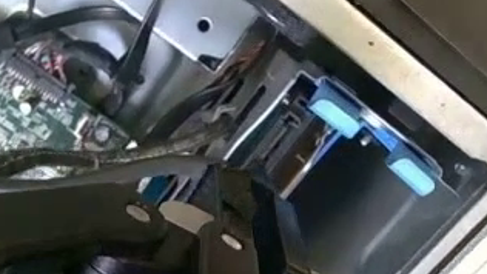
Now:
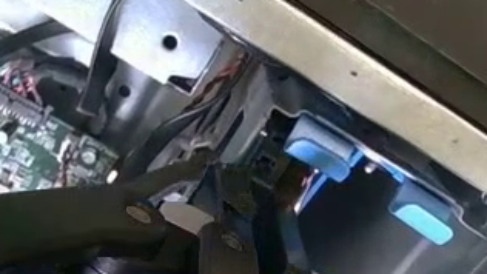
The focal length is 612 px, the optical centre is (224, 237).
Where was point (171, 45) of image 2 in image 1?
[204, 28]
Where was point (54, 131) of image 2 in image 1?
[73, 109]
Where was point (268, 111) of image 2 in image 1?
[295, 77]
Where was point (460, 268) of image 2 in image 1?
[435, 224]
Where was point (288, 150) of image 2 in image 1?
[312, 107]
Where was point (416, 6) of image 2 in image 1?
out of view
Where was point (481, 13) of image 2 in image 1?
[469, 5]
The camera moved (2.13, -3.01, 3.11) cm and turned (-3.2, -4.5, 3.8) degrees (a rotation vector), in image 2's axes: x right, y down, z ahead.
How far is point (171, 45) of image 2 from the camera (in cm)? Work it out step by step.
In image 1: (204, 28)
Lens distortion: small
With the camera's turn undone = (204, 28) rotated by (3.2, 4.5, -3.8) degrees = (237, -11)
Disparity in x = 237 - 171 = 66 px
Pixels from centre = 237 - 224 = 13 px
Depth = (focal length × move right - pixels from centre × move ahead) / disparity = (612 × 2.13 - 13 × 3.11) / 66 = (1303.56 - 40.43) / 66 = 1263.13 / 66 = 19.1 cm
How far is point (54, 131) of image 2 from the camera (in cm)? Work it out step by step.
In image 1: (73, 109)
Lens distortion: small
With the camera's turn undone = (73, 109) rotated by (3.2, 4.5, -3.8) degrees = (112, 84)
Disparity in x = 112 - 54 = 58 px
Pixels from centre = 112 - 224 = -112 px
Depth = (focal length × move right - pixels from centre × move ahead) / disparity = (612 × 2.13 - (-112) × 3.11) / 58 = (1303.56 - (-348.32)) / 58 = 1651.88 / 58 = 28.5 cm
